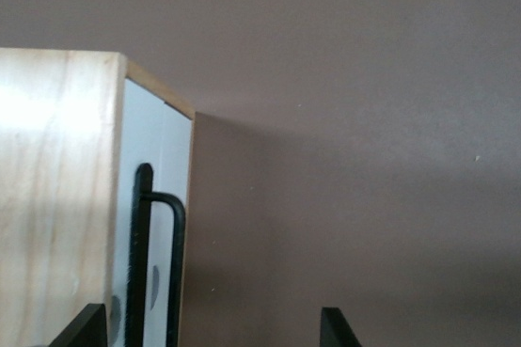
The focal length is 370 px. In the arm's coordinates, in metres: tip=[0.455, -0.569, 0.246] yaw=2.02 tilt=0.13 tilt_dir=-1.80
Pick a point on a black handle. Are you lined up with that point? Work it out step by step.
Black handle: at (134, 331)
Spot straight below the gripper: (251, 242)
Error right in the picture ≈ -0.070 m
Error up in the picture ≈ -0.035 m
Picture right, in the arm's axes = (cos(yaw), sin(yaw)) = (cos(2.02), sin(2.02)) = (-0.434, 0.901)
Picture up, in the arm's axes = (-sin(yaw), cos(yaw)) = (-0.901, -0.434)
Move = error right · picture right + error up · picture up = -0.070 · (-0.434, 0.901) + (-0.035) · (-0.901, -0.434) = (0.062, -0.048) m
Goal = tip + move = (0.455, -0.569) + (0.062, -0.048) = (0.517, -0.617) m
Distance to move = √(0.062² + (-0.048)²) = 0.078 m
Lined up (within 0.02 m)? 0.078 ≥ 0.02, so no
